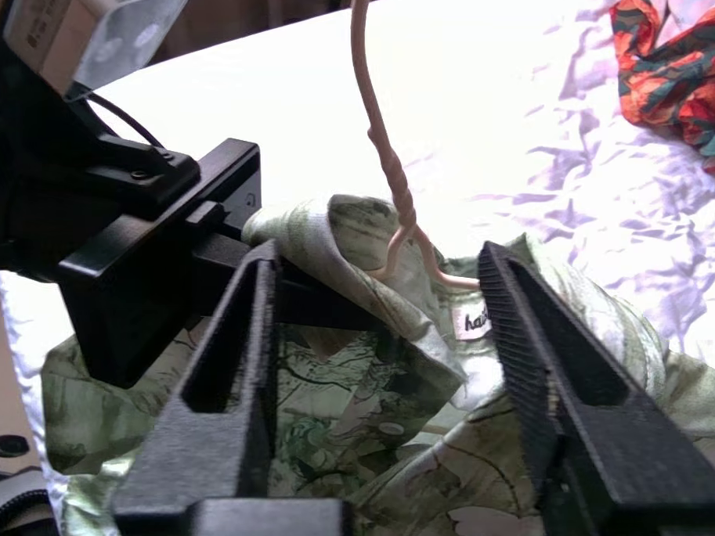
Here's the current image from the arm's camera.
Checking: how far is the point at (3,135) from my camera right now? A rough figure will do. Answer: About 16 cm
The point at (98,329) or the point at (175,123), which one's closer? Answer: The point at (98,329)
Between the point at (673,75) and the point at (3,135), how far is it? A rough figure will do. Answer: About 86 cm
